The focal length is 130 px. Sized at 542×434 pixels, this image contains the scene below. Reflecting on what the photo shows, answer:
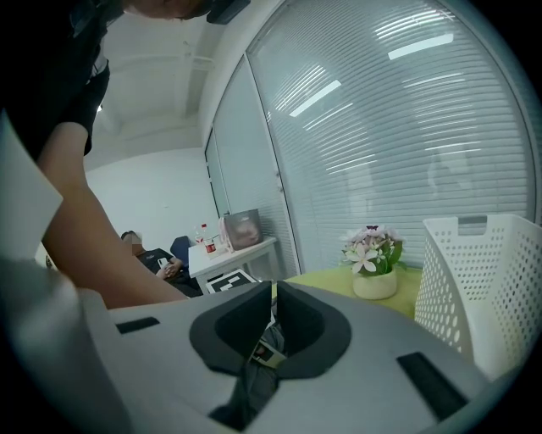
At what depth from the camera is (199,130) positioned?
207.5 centimetres

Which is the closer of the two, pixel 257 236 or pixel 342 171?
pixel 342 171

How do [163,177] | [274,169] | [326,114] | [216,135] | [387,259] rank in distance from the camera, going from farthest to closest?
[163,177], [216,135], [274,169], [326,114], [387,259]

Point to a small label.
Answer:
(269,354)

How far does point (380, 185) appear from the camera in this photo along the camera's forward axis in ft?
1.177

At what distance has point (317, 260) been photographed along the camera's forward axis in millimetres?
677

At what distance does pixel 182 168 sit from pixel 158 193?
2.013 feet

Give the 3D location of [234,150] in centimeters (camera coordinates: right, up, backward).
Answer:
(-35.2, 61.4, -109.5)

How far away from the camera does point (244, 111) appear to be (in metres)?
0.816

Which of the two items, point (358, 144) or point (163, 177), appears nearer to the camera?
point (358, 144)

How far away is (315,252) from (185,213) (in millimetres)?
2224

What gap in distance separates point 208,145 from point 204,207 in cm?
107.7

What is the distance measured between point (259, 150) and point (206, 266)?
0.792 metres

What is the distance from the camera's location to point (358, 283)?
28.2 centimetres

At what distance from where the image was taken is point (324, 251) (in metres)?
0.622

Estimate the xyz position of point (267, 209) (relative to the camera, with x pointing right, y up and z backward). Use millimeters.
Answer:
(-33, 45, -903)

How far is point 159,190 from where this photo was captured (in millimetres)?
1773

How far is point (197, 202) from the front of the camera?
2.112m
